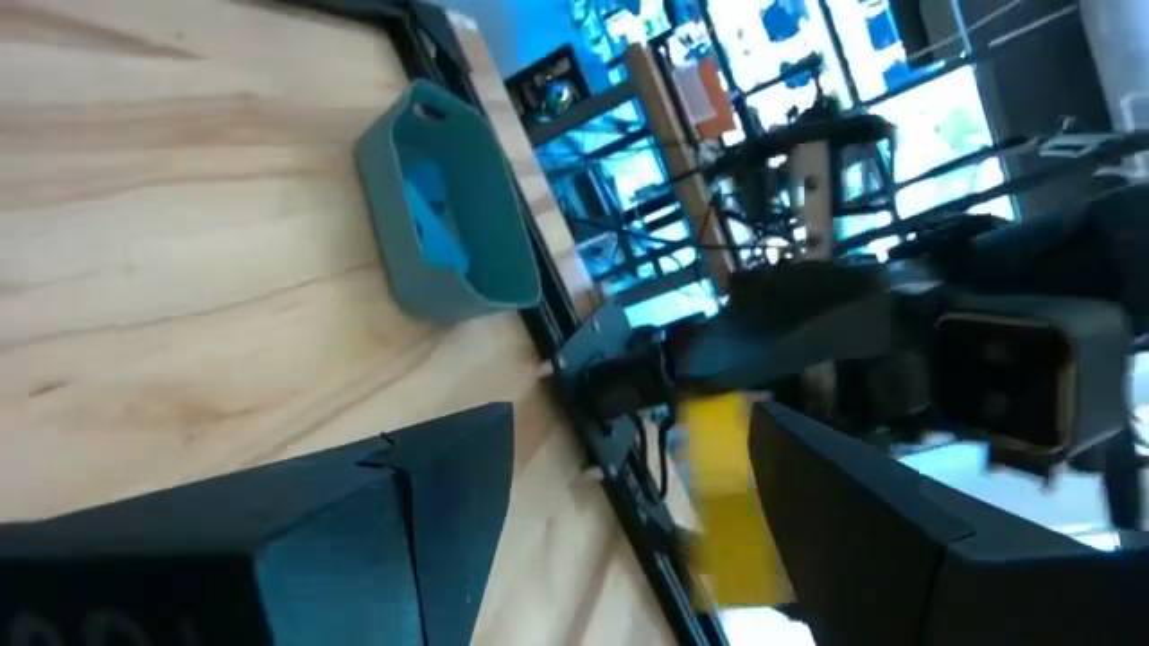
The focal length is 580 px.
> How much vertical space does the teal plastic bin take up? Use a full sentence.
In this pose, the height of the teal plastic bin is 55 mm.
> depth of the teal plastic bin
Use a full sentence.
From the viewpoint of this photo, the teal plastic bin is 443 mm away.
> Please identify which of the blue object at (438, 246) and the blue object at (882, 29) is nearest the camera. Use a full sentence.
Between the blue object at (438, 246) and the blue object at (882, 29), the lens is nearest to the blue object at (438, 246).
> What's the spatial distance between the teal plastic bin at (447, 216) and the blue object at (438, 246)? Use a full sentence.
Measured in 3D, the distance from the teal plastic bin at (447, 216) to the blue object at (438, 246) is 53 mm.
